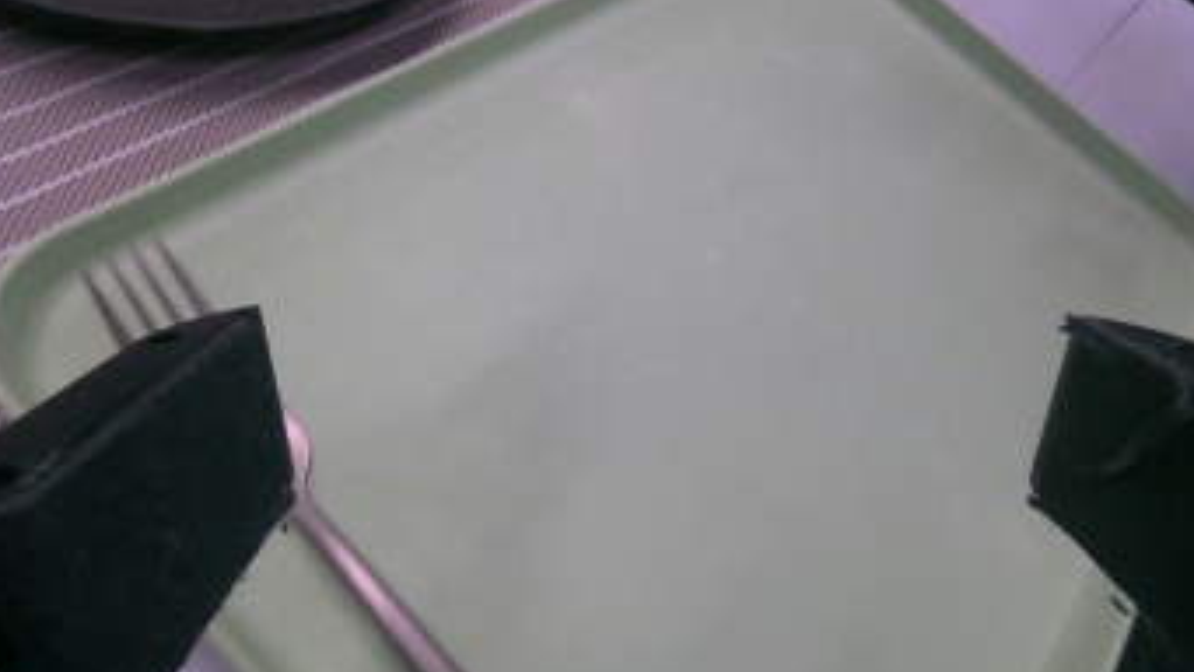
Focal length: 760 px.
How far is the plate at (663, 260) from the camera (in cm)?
21.5
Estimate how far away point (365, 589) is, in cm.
17.0
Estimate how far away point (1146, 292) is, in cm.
30.5
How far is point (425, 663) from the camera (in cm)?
16.6
